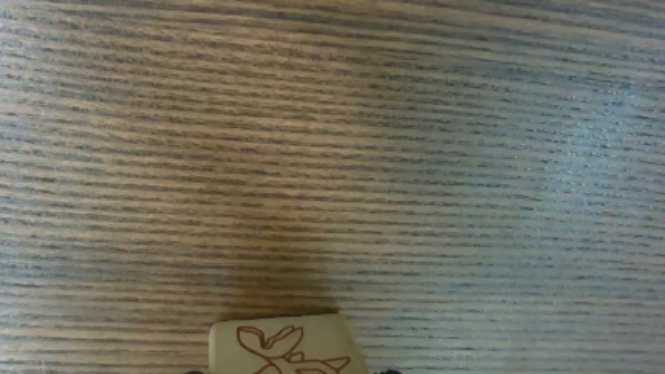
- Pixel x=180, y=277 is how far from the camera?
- About 0.100 m.
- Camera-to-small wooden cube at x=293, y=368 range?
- About 0.092 m.
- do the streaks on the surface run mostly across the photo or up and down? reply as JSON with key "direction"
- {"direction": "across"}
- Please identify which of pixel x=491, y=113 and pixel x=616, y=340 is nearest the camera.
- Pixel x=491, y=113.
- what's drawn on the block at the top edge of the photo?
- Block's at the bottom edge; curvy leaf-like outlines
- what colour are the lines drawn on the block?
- The lines are reddish brown.
